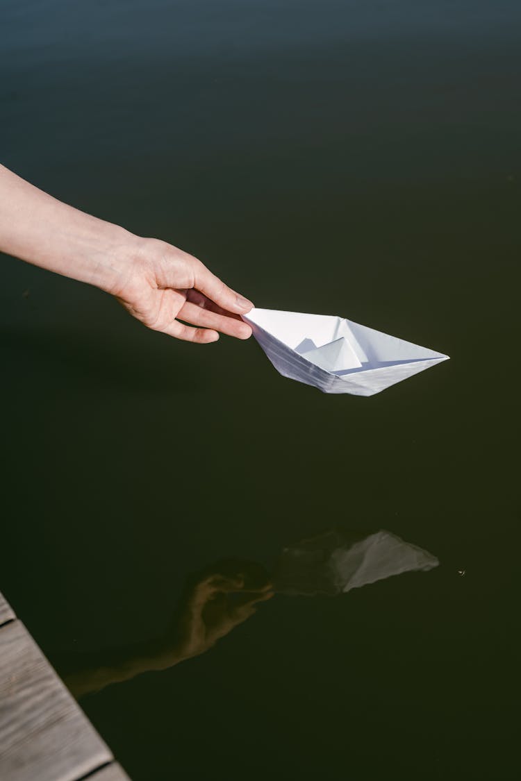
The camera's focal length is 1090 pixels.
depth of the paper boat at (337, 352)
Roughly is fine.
106 cm
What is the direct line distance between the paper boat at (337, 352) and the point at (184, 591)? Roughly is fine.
28 cm
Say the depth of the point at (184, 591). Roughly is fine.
106 cm
